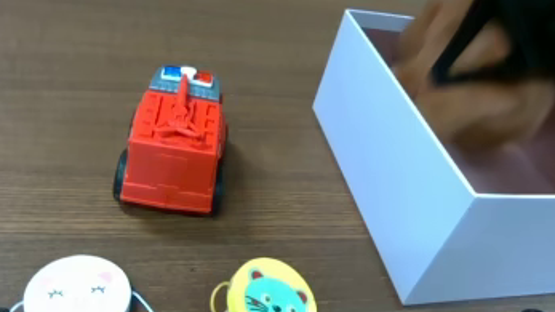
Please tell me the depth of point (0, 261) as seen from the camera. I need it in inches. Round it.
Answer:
About 10 inches.
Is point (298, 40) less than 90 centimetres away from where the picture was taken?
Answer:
Yes.
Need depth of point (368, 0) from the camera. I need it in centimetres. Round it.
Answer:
About 65 centimetres.
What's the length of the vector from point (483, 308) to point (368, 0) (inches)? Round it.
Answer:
About 17 inches.
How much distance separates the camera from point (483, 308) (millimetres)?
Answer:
About 319 millimetres.
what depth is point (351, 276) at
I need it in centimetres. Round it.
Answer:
About 31 centimetres.
